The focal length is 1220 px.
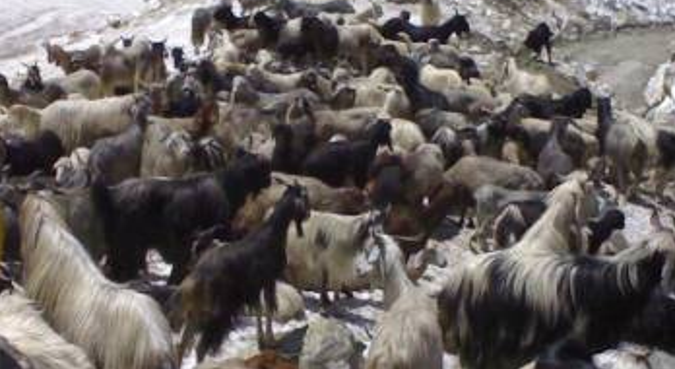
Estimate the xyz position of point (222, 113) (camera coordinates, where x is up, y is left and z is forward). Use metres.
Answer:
(0.79, 1.29, 13.51)

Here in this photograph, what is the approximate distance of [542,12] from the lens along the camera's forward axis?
2614 centimetres

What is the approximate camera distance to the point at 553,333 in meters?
7.38

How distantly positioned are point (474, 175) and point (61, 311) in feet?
19.3

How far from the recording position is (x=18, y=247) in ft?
26.4

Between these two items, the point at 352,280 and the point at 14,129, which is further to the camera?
the point at 14,129

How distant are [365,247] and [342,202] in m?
1.70

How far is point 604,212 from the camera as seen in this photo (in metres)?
10.6

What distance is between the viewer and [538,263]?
300 inches

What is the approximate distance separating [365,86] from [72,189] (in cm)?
683

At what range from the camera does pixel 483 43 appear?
22210 millimetres

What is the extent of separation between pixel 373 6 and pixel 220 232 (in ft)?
46.2

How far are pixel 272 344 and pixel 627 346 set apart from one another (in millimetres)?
2363

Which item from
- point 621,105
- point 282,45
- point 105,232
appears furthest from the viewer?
point 621,105

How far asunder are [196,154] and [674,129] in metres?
6.27

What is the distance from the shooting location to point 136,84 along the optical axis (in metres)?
16.4

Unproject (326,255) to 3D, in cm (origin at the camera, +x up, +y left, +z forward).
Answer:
(-53, 8, 922)

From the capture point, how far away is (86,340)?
6.23m

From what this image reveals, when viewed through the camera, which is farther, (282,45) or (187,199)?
(282,45)

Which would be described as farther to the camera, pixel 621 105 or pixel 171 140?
pixel 621 105

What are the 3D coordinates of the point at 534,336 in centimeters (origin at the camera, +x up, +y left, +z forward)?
(-91, -118, 739)

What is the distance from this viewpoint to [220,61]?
1732 centimetres

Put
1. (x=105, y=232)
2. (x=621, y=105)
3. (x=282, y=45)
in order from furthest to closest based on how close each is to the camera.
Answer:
(x=621, y=105) > (x=282, y=45) > (x=105, y=232)
